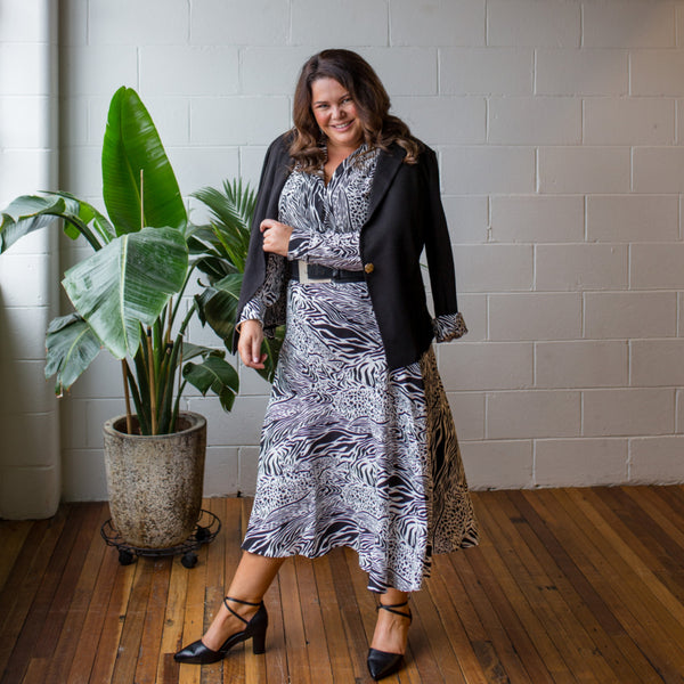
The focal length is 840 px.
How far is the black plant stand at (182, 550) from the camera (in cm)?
273.2
